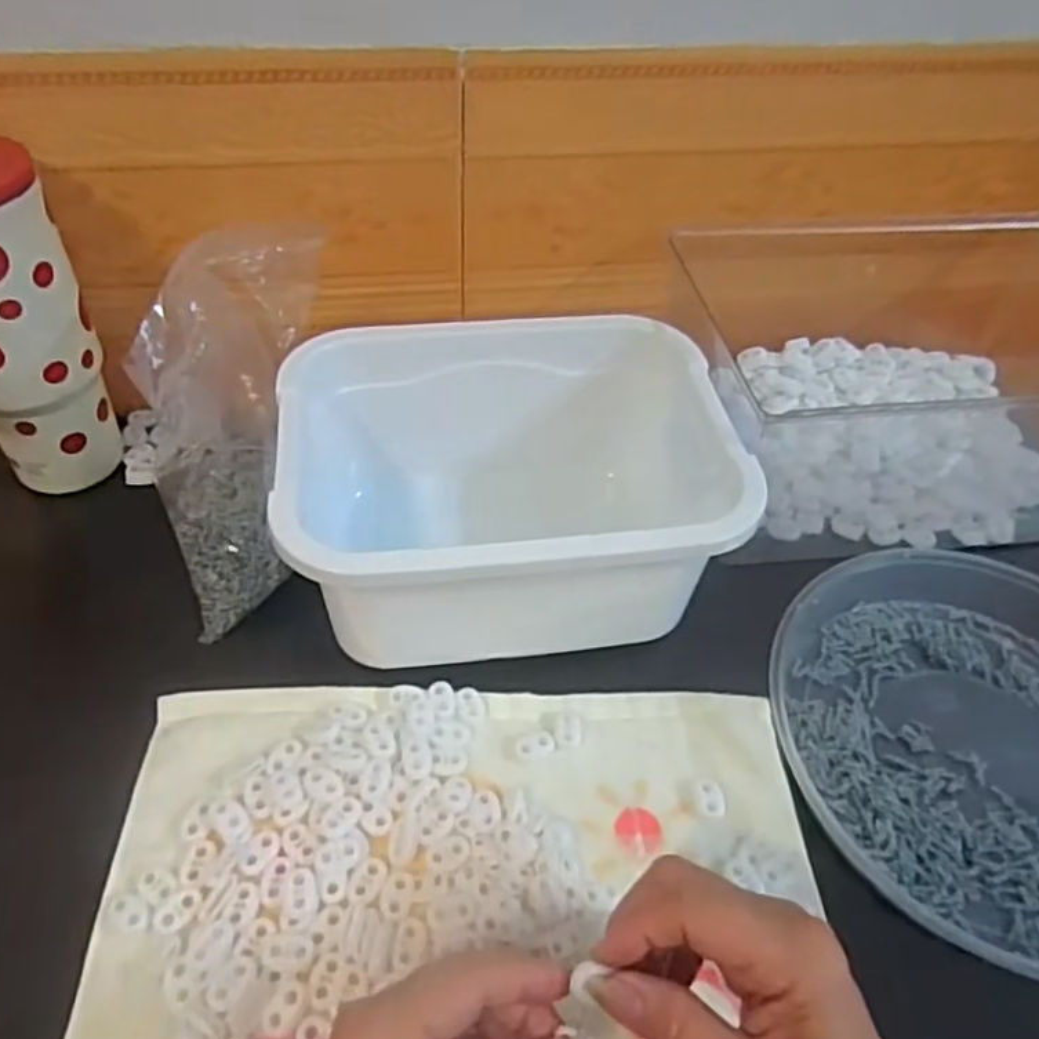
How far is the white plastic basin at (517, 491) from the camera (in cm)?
49.8
